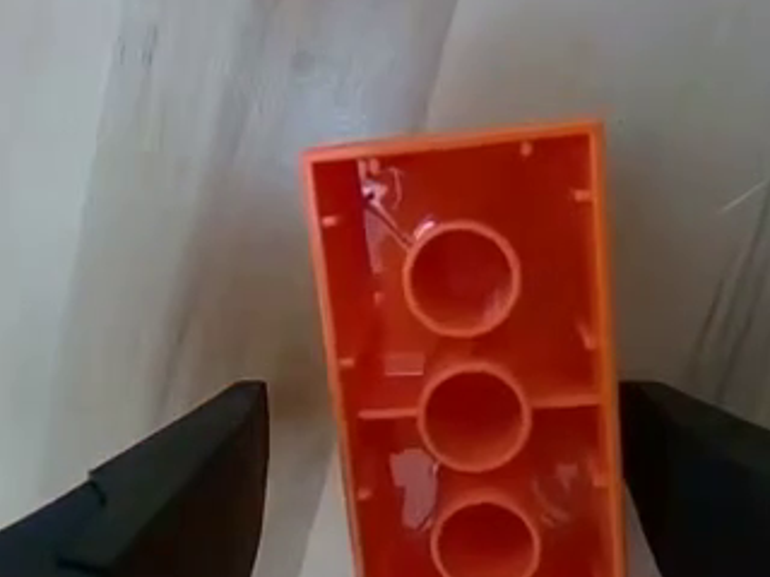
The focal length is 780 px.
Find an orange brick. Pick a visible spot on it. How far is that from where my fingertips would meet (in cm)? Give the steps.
Where the fingertips would meet: pixel (445, 420), depth ≈ 11.0 cm
Orange brick: pixel (475, 402), depth ≈ 8.8 cm
Forward = object depth - fingertip depth = 8.8 - 11.0 = -2.2 cm
Right of the fingertips ≈ 0.1 cm
Down from the fingertips ≈ -0.6 cm
Straight-line distance = √(forward² + right² + down²) = √((-2.2)² + 0.1² + (-0.6)²) = 2.3 cm
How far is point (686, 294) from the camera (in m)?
0.100
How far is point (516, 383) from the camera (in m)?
0.084
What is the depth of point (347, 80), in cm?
9.9
